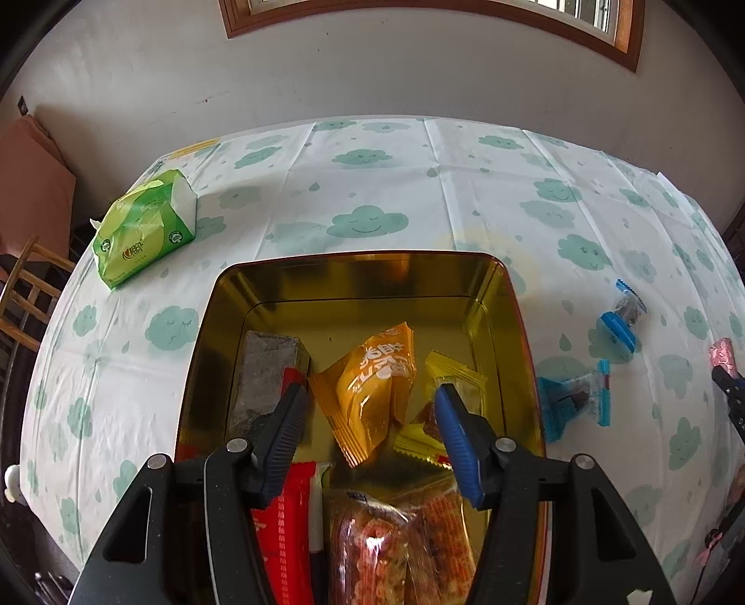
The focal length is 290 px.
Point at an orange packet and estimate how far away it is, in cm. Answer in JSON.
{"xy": [372, 386], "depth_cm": 13.3}
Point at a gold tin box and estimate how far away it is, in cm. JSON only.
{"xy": [504, 298], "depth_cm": 15.0}
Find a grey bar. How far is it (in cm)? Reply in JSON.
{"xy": [261, 377], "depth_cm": 15.0}
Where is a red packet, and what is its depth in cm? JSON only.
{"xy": [284, 534], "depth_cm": 10.5}
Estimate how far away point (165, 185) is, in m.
0.225
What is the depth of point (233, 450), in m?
0.071
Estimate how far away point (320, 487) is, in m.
0.133
